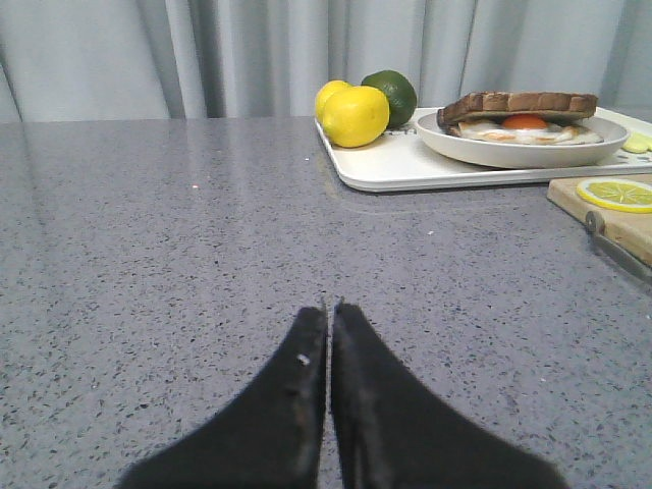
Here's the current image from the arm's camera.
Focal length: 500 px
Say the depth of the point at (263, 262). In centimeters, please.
Approximately 31.3 cm.
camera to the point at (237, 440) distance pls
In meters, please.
The depth is 0.066 m.
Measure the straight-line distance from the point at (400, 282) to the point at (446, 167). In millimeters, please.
That's roughly 217 mm.
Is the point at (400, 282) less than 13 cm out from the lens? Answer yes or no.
No
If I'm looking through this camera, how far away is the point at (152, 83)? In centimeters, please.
Looks like 66.9 cm.
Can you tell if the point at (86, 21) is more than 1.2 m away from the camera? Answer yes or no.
No
